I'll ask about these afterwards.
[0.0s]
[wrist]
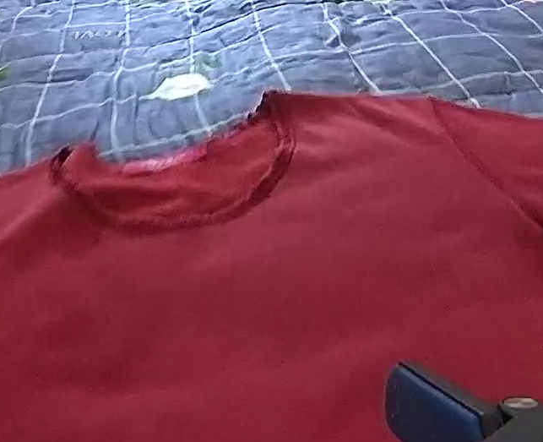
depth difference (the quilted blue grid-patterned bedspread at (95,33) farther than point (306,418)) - 37.6 centimeters
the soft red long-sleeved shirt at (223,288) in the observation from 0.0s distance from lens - 31.0 centimeters
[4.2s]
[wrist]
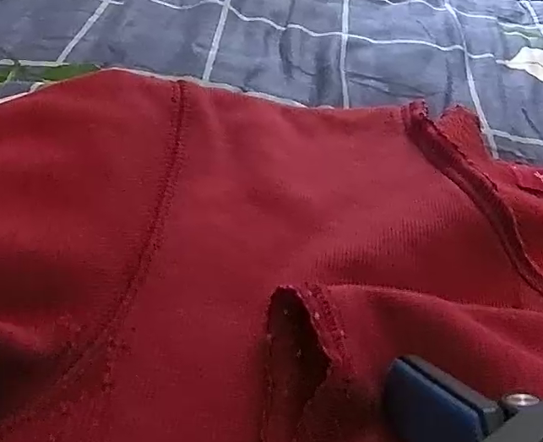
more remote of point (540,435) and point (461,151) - Point (461,151)
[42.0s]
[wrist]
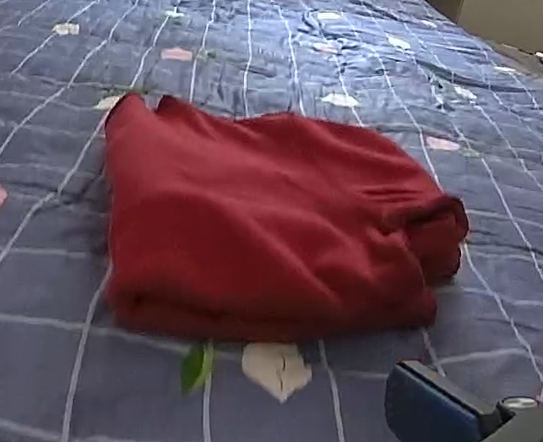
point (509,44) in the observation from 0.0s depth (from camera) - 52.6 centimeters
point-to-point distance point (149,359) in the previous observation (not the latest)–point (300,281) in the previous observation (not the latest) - 4.9 centimeters
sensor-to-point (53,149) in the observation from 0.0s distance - 44.0 centimeters
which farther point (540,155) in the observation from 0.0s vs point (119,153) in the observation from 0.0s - Point (119,153) in the observation from 0.0s
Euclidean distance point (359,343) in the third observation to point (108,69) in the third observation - 47.4 centimeters
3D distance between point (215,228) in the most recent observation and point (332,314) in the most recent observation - 8.2 centimeters
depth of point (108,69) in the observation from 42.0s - 69.2 centimeters
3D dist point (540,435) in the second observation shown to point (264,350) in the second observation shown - 8.7 centimeters
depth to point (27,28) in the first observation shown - 65.8 centimeters
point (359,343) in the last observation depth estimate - 36.5 centimeters
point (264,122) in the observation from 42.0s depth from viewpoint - 52.8 centimeters
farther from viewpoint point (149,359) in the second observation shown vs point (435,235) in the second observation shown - Point (435,235) in the second observation shown
